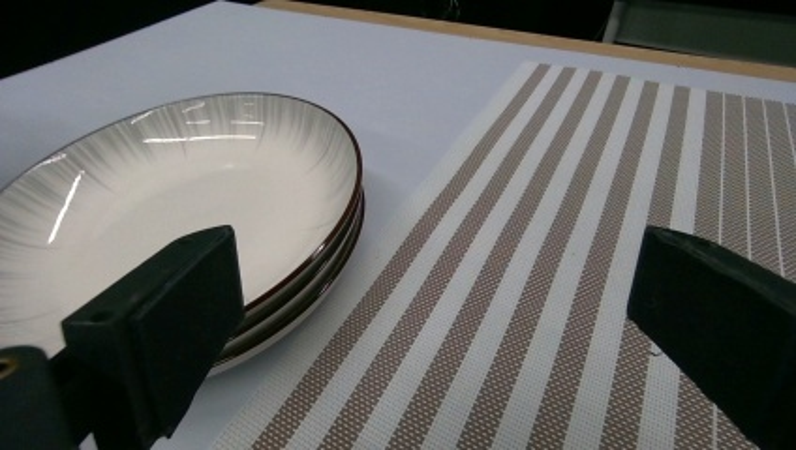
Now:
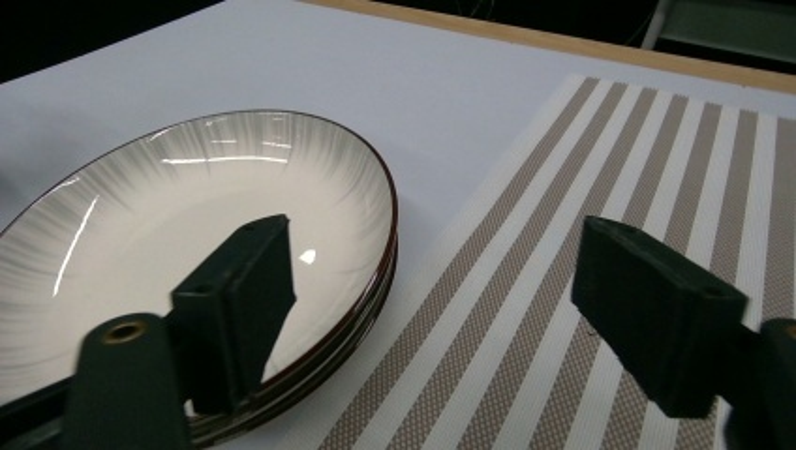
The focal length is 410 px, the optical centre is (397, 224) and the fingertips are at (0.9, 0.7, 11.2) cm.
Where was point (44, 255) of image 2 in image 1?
[26, 230]
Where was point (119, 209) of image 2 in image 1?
[97, 187]
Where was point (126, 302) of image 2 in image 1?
[108, 272]
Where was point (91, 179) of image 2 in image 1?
[68, 160]
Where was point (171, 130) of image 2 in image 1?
[149, 114]
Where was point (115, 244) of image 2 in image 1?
[95, 221]
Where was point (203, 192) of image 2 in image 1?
[179, 170]
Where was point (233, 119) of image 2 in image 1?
[207, 101]
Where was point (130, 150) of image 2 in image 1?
[107, 133]
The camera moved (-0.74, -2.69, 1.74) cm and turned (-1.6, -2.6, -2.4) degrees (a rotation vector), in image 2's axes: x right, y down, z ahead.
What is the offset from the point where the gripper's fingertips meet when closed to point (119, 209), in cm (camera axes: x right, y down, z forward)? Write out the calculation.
Same point in image 1: (97, 187)
Lens distortion: small
Corrected for the turn = (97, 187) rotated by (1.6, 2.6, 2.4) degrees = (126, 165)
Shift in y = 165 - 209 = -44 px
Pixels from centre = 165 - 224 = -59 px
Depth = (focal length · move down - pixels from centre · move ahead) / shift = (410 · (-2.69) - (-59) · 1.74) / (-44) = (-1102.9 - (-102.66)) / (-44) = -1000.24 / (-44) = 22.7 cm
Right of the camera ≈ -15.6 cm
Down from the camera ≈ -0.9 cm
From the fingertips = (right, down, depth) - fingertips = (-15.6, -0.9, 22.7) - (0.9, 0.7, 11.2) = (-16.5, -1.6, 11.5) cm
Between the fingers? no
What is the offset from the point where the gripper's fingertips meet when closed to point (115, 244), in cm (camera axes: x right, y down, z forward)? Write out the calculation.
Same point in image 1: (95, 221)
Lens distortion: small
Corrected for the turn = (95, 221) rotated by (1.6, 2.6, 2.4) degrees = (123, 198)
Shift in y = 198 - 244 = -46 px
Pixels from centre = 198 - 224 = -26 px
Depth = (focal length · move down - pixels from centre · move ahead) / shift = (410 · (-2.69) - (-26) · 1.74) / (-46) = (-1102.9 - (-45.24)) / (-46) = -1057.66 / (-46) = 23.0 cm
Right of the camera ≈ -16.0 cm
Down from the camera ≈ 1.1 cm
From the fingertips = (right, down, depth) - fingertips = (-16.0, 1.1, 23.0) - (0.9, 0.7, 11.2) = (-16.9, 0.4, 11.8) cm
Between the fingers? no
